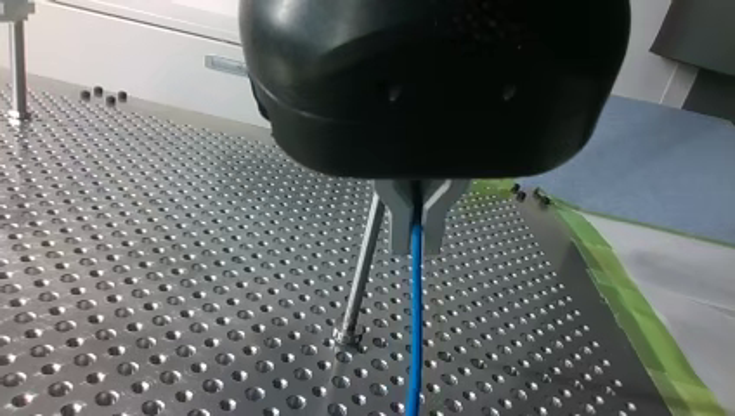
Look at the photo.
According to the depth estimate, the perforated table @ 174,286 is 31.4 cm from the camera.
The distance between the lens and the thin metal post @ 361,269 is 28.7 cm.
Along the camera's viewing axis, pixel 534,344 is 34.7 cm out.
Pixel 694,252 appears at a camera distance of 62.5 cm.
